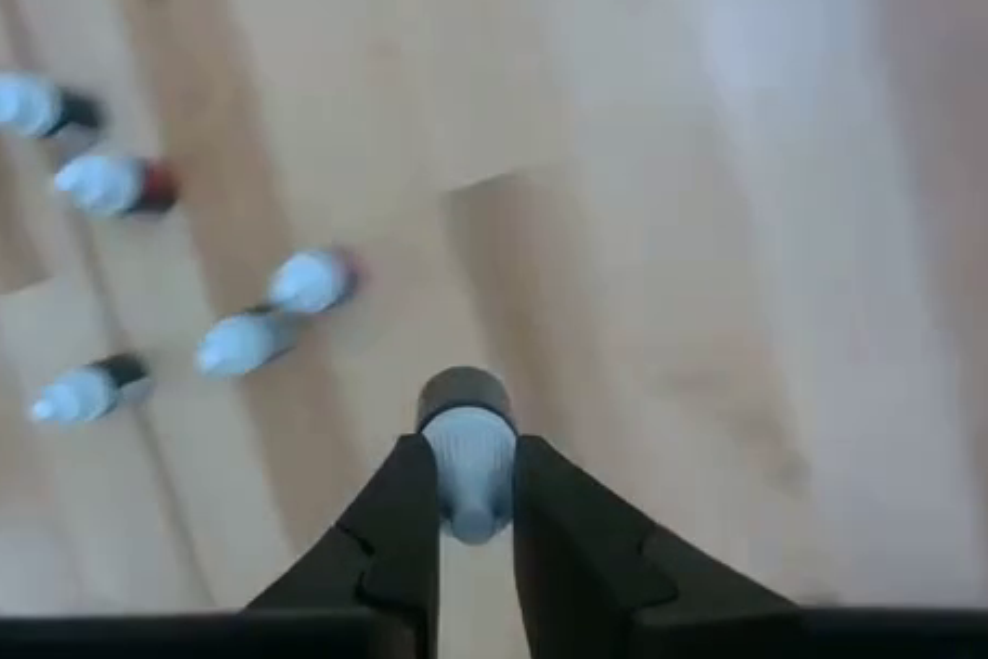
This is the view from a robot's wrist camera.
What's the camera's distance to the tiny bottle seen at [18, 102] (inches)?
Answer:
Estimated at 8.2 in.
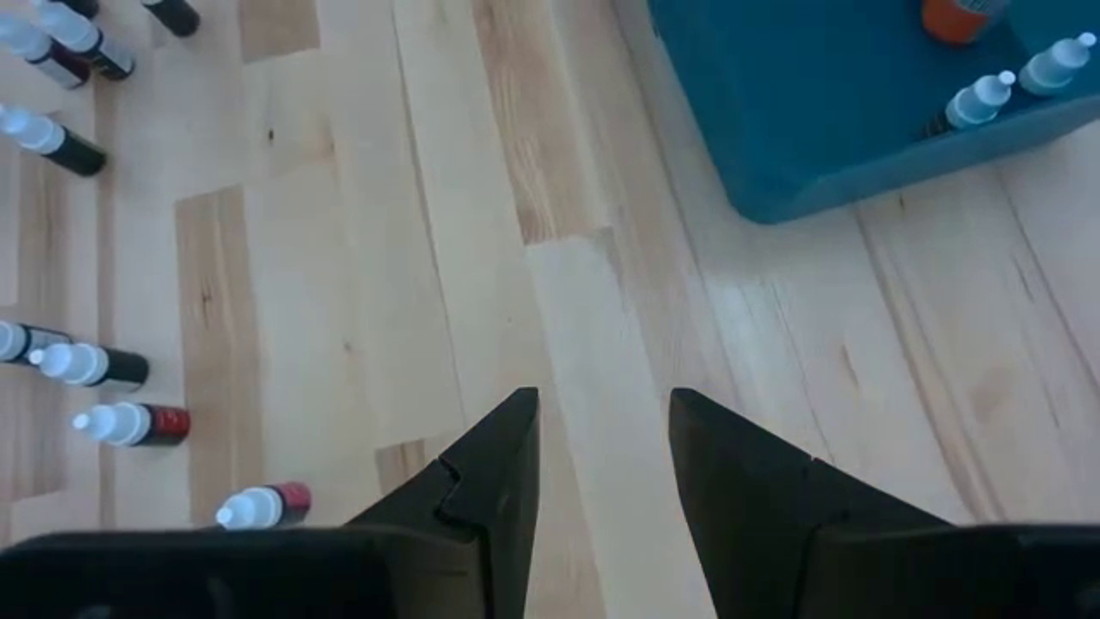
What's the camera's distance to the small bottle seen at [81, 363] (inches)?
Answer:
Estimated at 9.4 in.
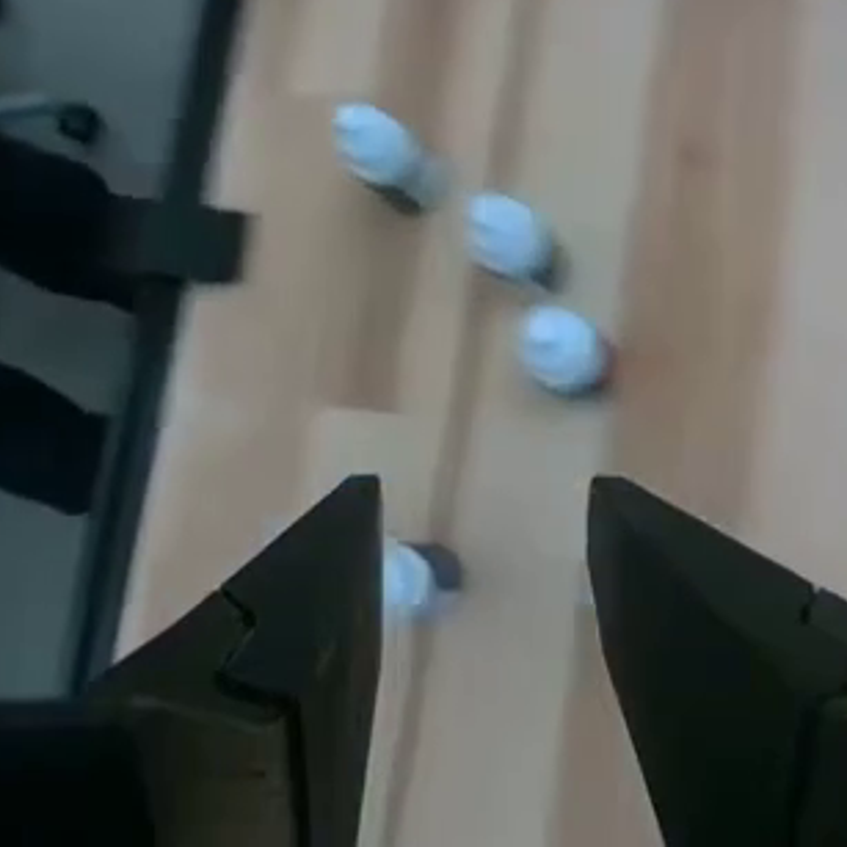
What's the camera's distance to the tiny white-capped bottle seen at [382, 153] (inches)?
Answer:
Estimated at 9.4 in.
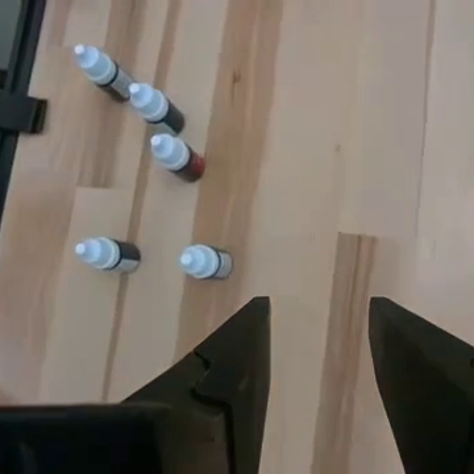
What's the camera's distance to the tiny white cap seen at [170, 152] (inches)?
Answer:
Estimated at 9.2 in.
